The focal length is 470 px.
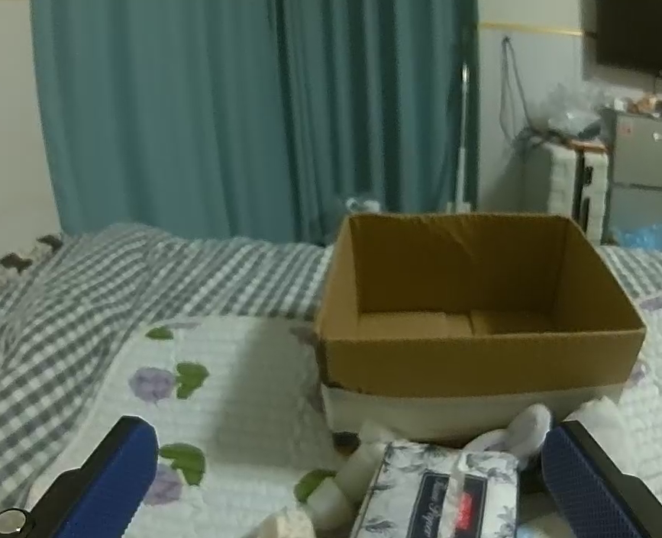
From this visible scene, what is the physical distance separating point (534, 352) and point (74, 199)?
34.01 inches

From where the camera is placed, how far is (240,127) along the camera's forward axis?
170.0 centimetres

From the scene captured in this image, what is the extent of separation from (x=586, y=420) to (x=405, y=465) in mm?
116

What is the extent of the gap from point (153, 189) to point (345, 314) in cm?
94.7

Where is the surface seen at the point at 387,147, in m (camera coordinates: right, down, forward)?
(0.271, -0.589, 2.224)

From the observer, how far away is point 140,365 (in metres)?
0.406

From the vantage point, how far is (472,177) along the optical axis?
2.142 m

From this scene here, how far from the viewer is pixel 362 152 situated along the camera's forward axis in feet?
7.406

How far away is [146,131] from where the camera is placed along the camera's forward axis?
43.65 inches

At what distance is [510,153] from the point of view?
205.6cm

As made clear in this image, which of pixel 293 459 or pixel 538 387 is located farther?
pixel 293 459

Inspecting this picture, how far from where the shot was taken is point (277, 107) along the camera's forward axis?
6.901ft

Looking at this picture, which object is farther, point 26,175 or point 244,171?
point 244,171

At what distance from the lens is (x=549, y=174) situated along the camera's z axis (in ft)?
5.549

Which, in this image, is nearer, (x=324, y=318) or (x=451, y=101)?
(x=324, y=318)

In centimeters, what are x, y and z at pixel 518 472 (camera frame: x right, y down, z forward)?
(11.1, 12.0, 24.6)

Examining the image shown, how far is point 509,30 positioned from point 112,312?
206.4cm

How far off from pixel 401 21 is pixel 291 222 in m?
1.119

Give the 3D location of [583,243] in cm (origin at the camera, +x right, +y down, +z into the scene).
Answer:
(22.0, -2.5, 37.0)

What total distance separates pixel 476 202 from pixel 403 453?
6.808 feet

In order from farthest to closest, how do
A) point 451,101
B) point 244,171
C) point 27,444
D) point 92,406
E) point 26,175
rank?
point 451,101
point 244,171
point 26,175
point 92,406
point 27,444

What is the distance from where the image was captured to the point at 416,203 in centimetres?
229.6

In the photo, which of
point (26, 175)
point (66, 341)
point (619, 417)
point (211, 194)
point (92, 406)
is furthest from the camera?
point (211, 194)
